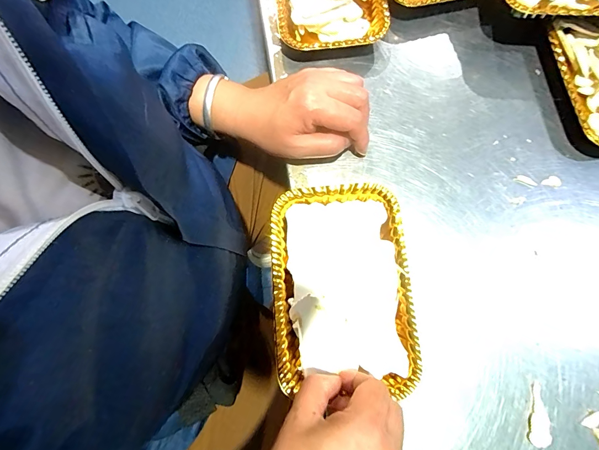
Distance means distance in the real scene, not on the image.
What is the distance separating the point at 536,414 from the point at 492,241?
154mm

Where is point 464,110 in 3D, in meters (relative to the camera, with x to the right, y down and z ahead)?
(0.180, -0.125, 0.370)

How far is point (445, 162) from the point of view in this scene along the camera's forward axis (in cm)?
35.3

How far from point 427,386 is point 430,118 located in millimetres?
267

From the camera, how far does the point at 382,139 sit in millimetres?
358

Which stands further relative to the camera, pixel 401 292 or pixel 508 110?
pixel 508 110

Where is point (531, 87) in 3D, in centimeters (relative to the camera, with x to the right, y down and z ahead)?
(25.6, -15.1, 37.4)

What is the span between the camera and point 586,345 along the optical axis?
0.31m

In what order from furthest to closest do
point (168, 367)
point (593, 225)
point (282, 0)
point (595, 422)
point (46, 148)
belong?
point (282, 0) > point (593, 225) > point (595, 422) > point (168, 367) > point (46, 148)

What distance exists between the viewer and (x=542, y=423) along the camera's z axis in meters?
0.29

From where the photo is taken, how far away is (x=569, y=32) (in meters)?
0.37

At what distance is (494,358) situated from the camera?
309mm

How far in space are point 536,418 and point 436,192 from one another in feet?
0.71

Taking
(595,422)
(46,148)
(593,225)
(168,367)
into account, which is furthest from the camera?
(593,225)

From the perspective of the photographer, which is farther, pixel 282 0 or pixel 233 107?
pixel 282 0

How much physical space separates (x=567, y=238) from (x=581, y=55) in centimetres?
19.9

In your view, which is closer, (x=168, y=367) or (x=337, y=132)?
(x=168, y=367)

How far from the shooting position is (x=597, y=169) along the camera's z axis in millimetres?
353

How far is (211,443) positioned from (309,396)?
0.626ft

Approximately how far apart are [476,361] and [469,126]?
0.24m

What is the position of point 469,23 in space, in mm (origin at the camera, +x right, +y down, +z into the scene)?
(199, -236, 397)

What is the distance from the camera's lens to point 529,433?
0.957 ft

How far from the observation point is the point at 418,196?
1.132 ft
